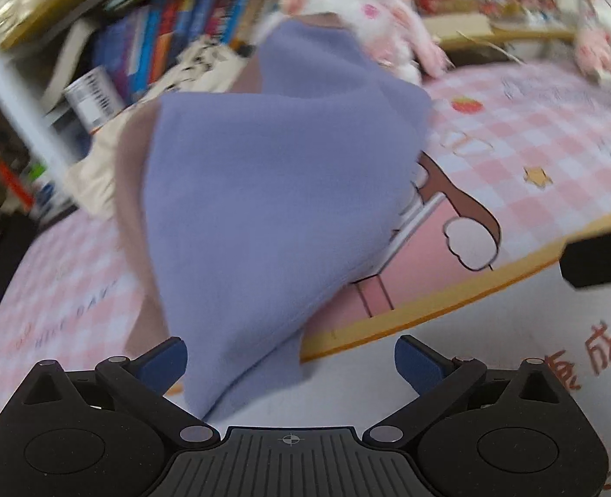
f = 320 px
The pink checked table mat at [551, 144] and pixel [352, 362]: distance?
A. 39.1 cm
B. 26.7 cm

B

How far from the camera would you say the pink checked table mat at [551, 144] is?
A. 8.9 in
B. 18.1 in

A

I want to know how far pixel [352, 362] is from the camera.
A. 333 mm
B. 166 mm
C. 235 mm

B

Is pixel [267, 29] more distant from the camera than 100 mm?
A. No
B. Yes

B

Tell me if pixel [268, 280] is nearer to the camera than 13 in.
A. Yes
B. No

A

